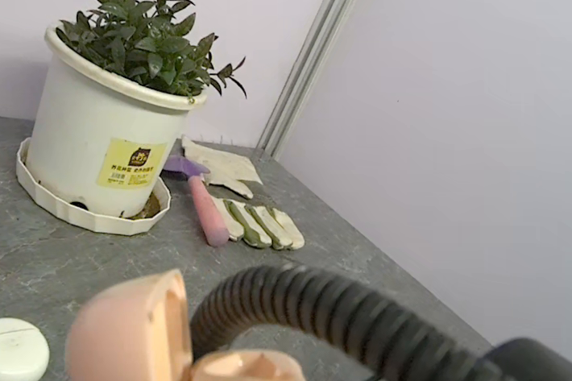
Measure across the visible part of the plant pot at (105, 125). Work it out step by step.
True span: about 13.2 cm
Edge pixels: (63, 199), (120, 75)
Apparent span = sqrt((120 - 63)^2 + (199 - 75)^2) = 136 px
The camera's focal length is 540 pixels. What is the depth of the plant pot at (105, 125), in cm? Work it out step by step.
Distance from the camera = focal length * true span / apparent span = 540 * 13.2 / 136 = 52.4 cm
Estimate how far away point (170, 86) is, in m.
0.503
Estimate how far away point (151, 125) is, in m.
0.510
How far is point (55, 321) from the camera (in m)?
0.403
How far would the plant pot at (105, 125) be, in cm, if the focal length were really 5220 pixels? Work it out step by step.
Distance from the camera = focal length * true span / apparent span = 5220 * 13.2 / 136 = 506.6 cm
